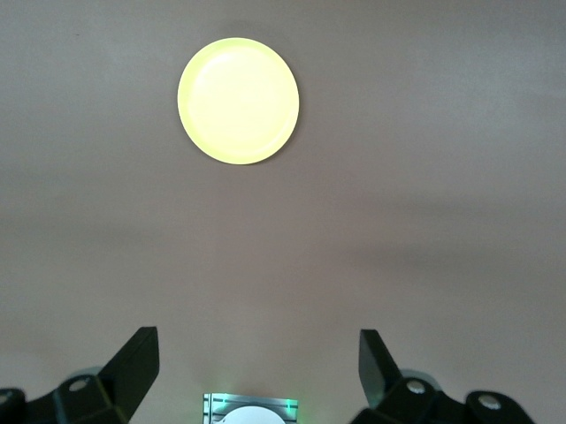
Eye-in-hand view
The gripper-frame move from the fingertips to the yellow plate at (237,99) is six centimetres left, nineteen centimetres up and thirty-nine centimetres forward.
